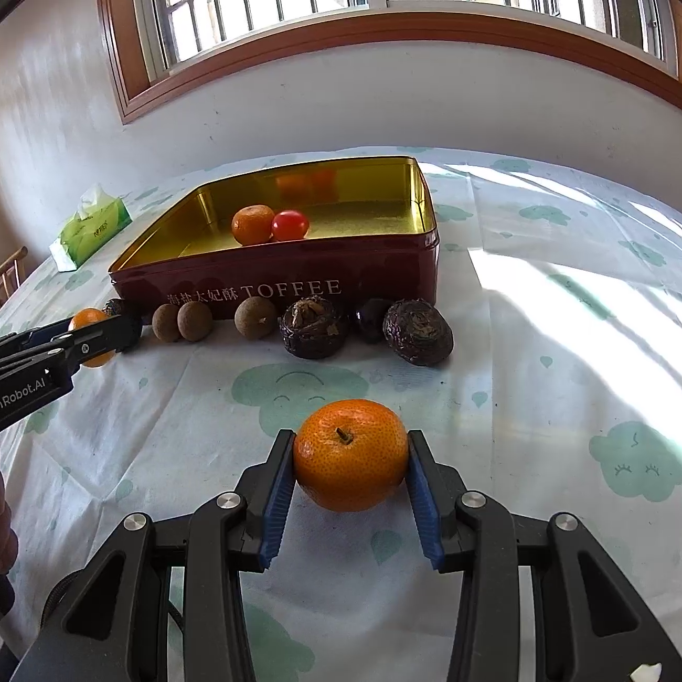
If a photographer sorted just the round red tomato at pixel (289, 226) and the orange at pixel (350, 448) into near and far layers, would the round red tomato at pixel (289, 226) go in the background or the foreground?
The background.
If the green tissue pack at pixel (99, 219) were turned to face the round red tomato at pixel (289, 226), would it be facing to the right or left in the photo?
Right.
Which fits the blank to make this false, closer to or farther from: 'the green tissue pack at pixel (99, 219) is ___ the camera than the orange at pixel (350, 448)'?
Closer to.
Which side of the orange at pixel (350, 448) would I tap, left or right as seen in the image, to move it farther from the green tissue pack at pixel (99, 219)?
Left.
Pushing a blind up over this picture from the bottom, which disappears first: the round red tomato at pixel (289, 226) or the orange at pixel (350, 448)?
The orange.
